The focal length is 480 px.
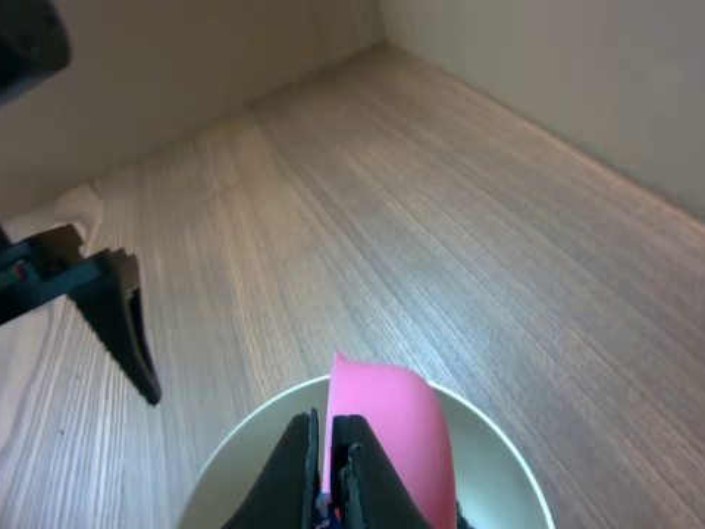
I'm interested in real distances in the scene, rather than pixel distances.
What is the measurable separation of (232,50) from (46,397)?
0.569 metres

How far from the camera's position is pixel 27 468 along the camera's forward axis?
1.313ft

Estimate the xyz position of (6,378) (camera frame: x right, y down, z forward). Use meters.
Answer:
(-0.373, 0.123, 0.493)

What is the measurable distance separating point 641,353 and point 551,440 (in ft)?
0.283

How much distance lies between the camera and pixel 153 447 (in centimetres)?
37.7

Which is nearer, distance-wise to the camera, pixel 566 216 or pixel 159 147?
pixel 566 216

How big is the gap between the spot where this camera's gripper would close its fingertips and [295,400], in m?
0.168

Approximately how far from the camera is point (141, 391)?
23.2 cm

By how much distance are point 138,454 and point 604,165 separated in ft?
1.584

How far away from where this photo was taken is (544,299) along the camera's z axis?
1.217ft

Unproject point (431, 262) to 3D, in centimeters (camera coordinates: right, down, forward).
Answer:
(7.0, -0.2, 43.1)

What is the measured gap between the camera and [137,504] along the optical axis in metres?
0.346

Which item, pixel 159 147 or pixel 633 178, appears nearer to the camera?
pixel 633 178

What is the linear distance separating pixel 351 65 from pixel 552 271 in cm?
55.7

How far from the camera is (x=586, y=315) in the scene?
0.351 metres

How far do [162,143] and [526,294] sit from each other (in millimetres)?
662

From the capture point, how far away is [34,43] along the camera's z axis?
0.580 feet

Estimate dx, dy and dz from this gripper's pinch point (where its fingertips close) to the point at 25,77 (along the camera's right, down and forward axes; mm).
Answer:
(-120, -106, 80)

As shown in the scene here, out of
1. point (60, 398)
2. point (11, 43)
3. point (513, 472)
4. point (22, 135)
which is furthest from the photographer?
point (22, 135)

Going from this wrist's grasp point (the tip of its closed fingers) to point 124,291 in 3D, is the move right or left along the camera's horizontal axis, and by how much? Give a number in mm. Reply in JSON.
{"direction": "left", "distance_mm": 102}

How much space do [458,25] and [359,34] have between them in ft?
0.861

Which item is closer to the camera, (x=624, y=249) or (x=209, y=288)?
(x=624, y=249)

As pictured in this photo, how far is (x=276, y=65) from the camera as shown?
78.6cm

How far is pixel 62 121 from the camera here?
722 mm

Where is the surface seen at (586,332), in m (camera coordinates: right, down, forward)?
(0.165, 0.048, 0.342)

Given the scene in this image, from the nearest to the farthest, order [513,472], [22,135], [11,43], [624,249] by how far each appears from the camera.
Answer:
[11,43]
[513,472]
[624,249]
[22,135]

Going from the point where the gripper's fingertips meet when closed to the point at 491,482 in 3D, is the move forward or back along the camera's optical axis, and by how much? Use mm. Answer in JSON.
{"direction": "forward", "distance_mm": 124}
